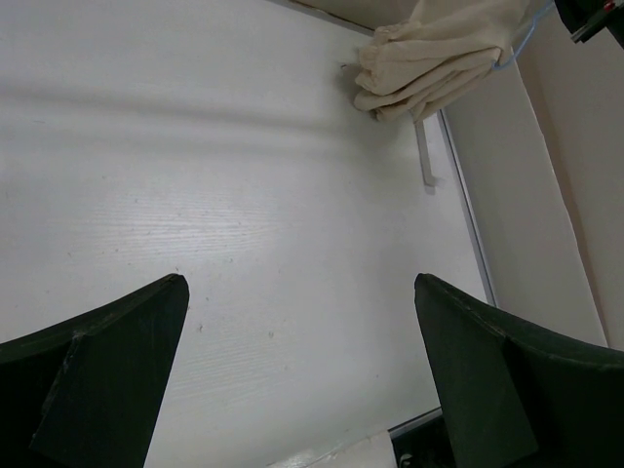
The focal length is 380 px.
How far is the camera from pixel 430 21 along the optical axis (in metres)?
0.579

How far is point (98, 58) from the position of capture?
45.0 centimetres

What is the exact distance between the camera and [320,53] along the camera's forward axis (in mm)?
667

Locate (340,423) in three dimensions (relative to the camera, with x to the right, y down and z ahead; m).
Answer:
(0.034, 0.241, 0.497)

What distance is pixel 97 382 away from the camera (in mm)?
88

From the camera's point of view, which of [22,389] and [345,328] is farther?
[345,328]

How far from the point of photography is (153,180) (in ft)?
1.468

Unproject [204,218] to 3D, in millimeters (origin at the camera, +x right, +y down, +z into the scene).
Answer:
(-136, -25, 470)

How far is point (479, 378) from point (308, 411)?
42.7 centimetres

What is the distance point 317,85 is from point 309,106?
0.052 m

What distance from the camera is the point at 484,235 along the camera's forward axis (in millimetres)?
820

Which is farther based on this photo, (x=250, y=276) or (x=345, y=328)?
(x=345, y=328)

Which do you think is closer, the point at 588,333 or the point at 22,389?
the point at 22,389

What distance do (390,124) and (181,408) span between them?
0.582 meters

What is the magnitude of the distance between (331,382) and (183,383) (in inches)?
7.59

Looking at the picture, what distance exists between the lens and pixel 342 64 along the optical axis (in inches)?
27.21

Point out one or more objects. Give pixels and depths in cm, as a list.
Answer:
- trousers (430, 58): 55.0 cm

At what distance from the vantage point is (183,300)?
14.9 centimetres
